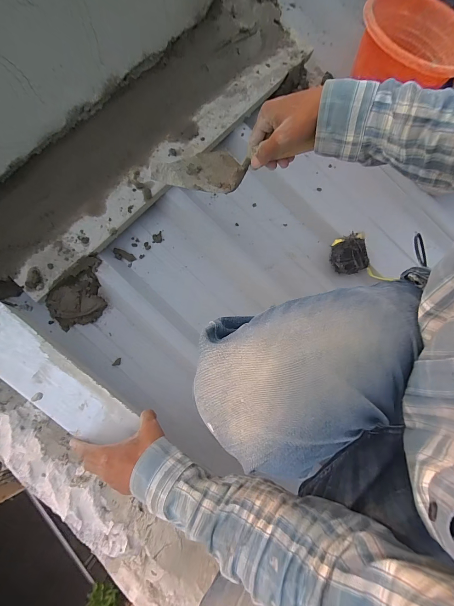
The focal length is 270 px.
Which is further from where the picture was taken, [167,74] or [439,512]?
[167,74]

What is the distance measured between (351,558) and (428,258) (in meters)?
0.710

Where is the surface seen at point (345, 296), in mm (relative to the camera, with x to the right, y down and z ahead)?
(124, -7, 278)

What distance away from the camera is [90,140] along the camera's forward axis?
1.683ft

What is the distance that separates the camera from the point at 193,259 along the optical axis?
1.931 ft

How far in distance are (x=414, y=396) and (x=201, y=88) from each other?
687 millimetres

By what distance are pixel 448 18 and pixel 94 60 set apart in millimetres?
746

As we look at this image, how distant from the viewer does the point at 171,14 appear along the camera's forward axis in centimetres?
58.7

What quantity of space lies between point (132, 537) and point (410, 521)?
42.5cm

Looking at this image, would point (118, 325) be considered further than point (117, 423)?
Yes

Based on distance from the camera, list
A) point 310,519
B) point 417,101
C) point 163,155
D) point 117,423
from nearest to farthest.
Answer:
1. point 310,519
2. point 417,101
3. point 117,423
4. point 163,155

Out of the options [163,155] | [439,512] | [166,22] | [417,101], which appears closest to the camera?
[439,512]

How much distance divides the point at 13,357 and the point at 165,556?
406mm

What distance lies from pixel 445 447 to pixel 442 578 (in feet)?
0.289

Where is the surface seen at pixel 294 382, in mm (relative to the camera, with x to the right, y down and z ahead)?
(46, 53, 180)

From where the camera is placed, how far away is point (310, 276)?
61.1 cm

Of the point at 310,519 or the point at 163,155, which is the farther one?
the point at 163,155

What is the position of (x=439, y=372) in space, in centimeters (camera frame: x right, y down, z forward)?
(17.5, 5.7, 22.0)

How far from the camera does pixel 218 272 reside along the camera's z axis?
59.1 cm

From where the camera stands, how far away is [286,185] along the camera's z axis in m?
0.646

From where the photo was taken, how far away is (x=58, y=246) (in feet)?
1.627

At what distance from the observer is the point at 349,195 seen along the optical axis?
64.4cm

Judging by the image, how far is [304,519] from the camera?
10.71 inches
